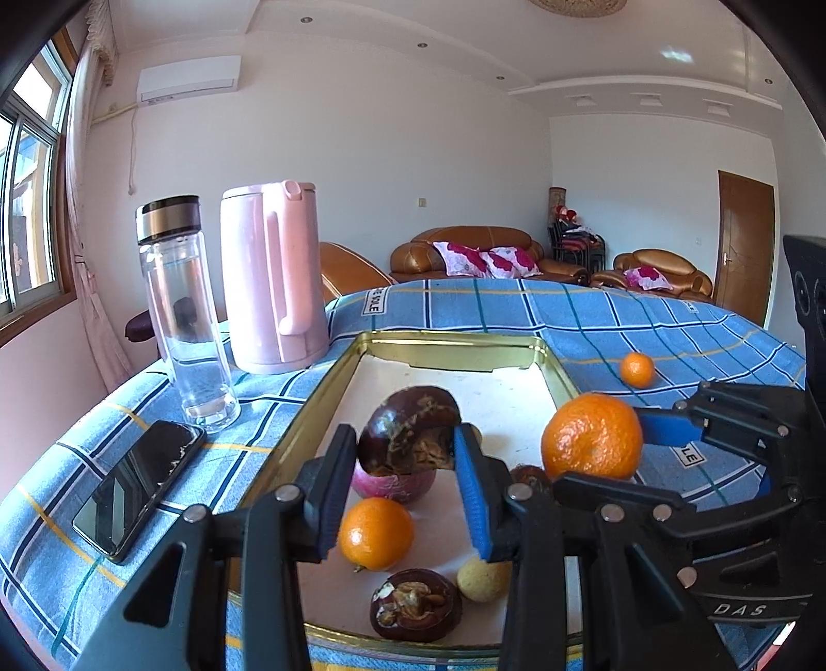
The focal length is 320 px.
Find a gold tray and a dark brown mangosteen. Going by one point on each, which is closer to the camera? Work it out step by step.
Gold tray: pixel (331, 382), depth ≈ 25.7 cm
Dark brown mangosteen: pixel (408, 424), depth ≈ 11.0 cm
Compare the depths: 11.0 < 25.7
Closer to the camera: dark brown mangosteen
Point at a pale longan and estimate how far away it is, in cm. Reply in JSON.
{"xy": [483, 578], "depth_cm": 11.0}
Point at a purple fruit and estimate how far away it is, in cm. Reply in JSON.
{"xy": [393, 485], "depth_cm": 15.6}
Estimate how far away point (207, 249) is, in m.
1.879
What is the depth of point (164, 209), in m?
0.180
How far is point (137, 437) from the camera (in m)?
0.217
